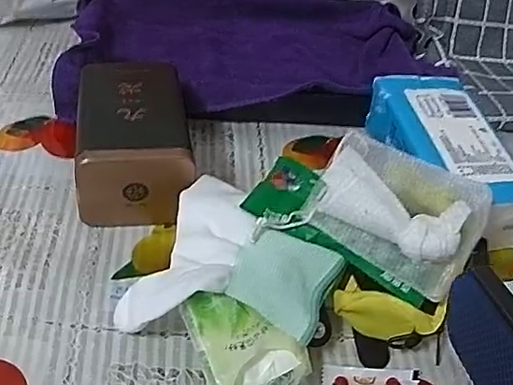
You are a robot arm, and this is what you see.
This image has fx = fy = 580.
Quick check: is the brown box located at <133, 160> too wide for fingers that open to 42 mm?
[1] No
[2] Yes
2

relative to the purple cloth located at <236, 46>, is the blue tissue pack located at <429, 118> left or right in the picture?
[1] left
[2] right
2

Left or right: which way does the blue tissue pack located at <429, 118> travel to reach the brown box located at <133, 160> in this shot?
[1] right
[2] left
2

